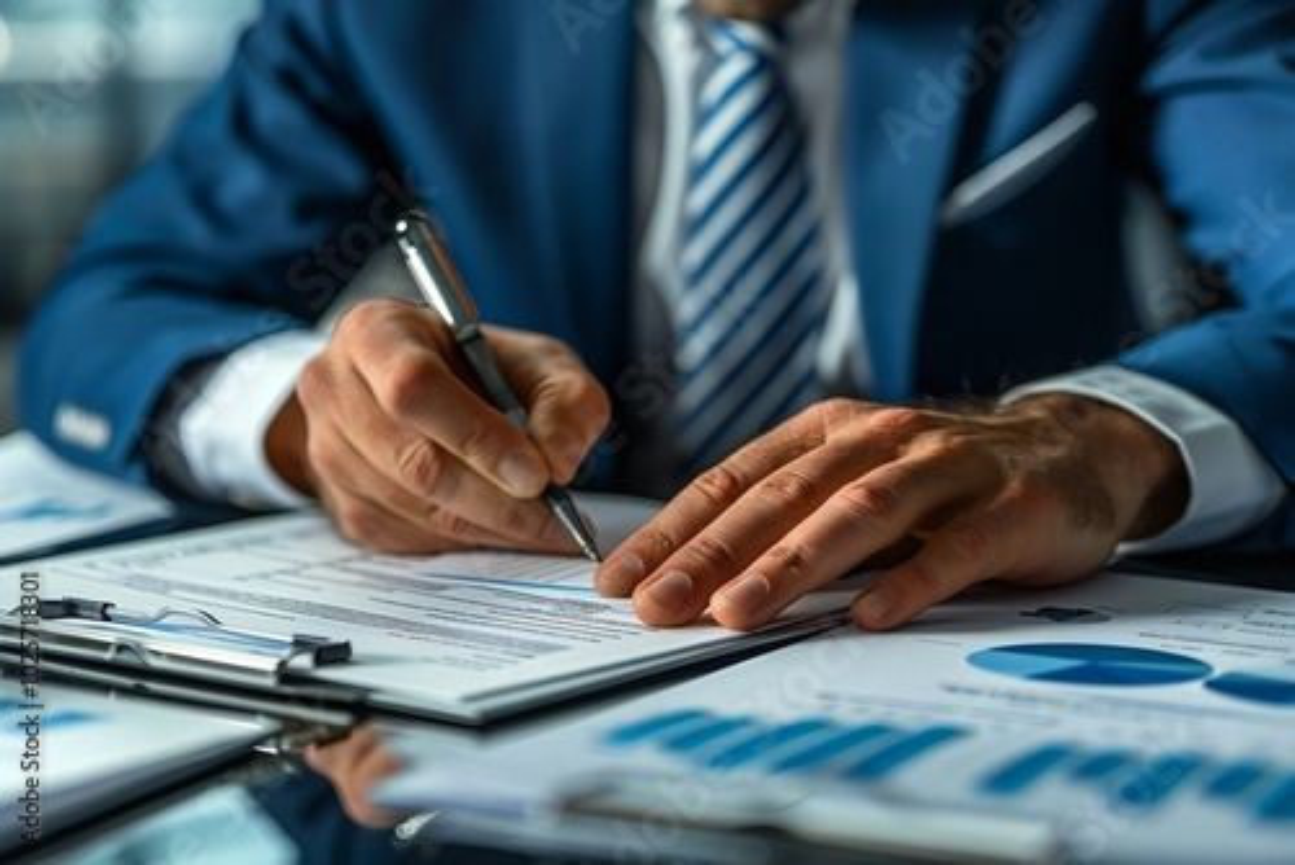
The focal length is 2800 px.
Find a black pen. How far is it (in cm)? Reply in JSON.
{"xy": [475, 345], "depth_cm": 100.8}
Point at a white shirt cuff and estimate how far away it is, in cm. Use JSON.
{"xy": [1200, 446], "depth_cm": 100.2}
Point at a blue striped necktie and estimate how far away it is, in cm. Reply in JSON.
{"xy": [747, 255], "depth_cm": 128.0}
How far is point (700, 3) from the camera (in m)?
1.284
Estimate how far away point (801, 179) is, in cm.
128.6
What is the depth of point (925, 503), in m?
0.910
